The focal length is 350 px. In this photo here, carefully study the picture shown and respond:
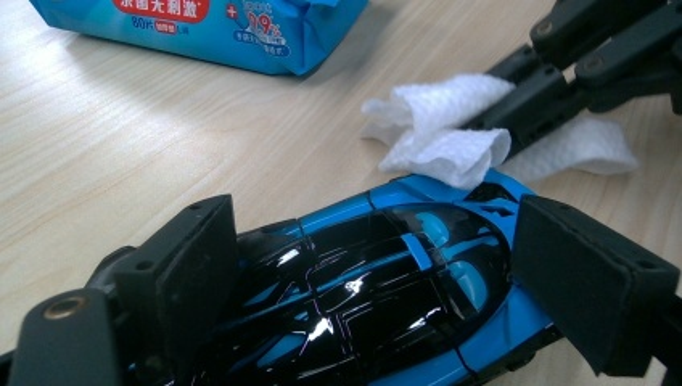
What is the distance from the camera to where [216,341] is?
0.075 meters

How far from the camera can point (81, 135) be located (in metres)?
0.171

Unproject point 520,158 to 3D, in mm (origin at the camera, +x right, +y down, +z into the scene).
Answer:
(75, -14, 144)

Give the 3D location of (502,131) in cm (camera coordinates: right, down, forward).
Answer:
(5.4, -2.0, 11.5)

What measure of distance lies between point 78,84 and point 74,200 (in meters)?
0.089

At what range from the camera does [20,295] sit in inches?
4.84

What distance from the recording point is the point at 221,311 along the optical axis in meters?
0.079

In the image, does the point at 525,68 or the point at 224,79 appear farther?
the point at 224,79

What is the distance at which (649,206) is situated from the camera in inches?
5.58

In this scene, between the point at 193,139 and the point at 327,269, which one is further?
the point at 193,139

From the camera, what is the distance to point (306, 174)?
15.5 centimetres

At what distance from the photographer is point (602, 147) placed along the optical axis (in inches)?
5.49

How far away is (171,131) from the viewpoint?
0.172 m

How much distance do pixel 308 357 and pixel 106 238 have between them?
0.104 m

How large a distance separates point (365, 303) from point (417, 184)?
48mm

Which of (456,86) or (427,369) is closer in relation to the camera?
(427,369)

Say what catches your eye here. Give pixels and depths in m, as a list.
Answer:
- pale wooden table (121, 137): 0.170 m
